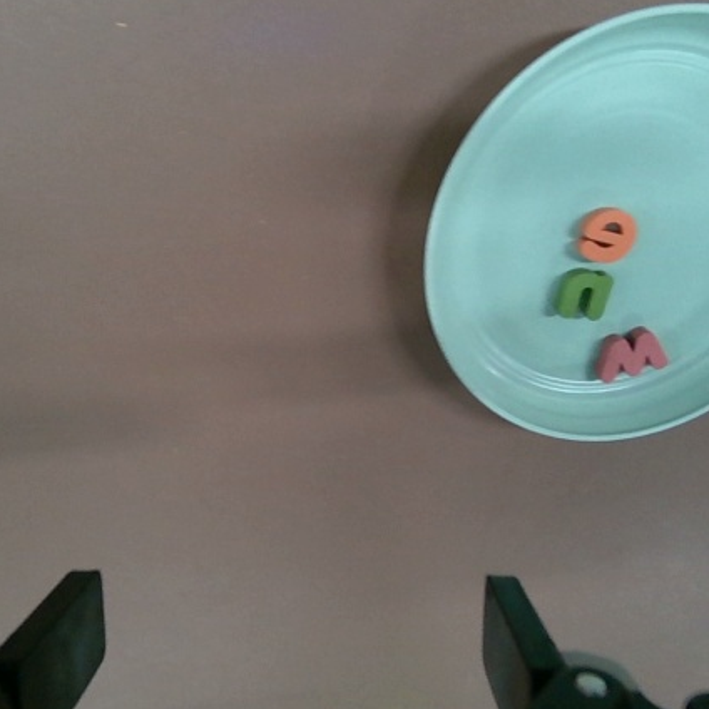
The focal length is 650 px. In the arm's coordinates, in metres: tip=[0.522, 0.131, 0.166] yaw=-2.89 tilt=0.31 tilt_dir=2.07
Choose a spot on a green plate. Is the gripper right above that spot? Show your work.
Green plate: at (706, 99)
Spot straight below the gripper: (289, 337)
Gap right in the picture ≈ 0.187 m
Gap up in the picture ≈ 0.108 m
Picture right, in the arm's axes = (cos(yaw), sin(yaw)) = (cos(-2.89), sin(-2.89)) = (-0.969, -0.249)
Picture up, in the arm's axes = (-sin(yaw), cos(yaw)) = (0.249, -0.969)
Move = gap right × picture right + gap up × picture up = 0.187 × (-0.969, -0.249) + 0.108 × (0.249, -0.969) = (-0.154, -0.151) m
Target = tip + move = (0.522, 0.131) + (-0.154, -0.151) = (0.368, -0.020) m
Length of the move = √((-0.154)² + (-0.151)²) = 0.216 m
Lined up (within 0.02 m)? 0.216 ≥ 0.02, so no
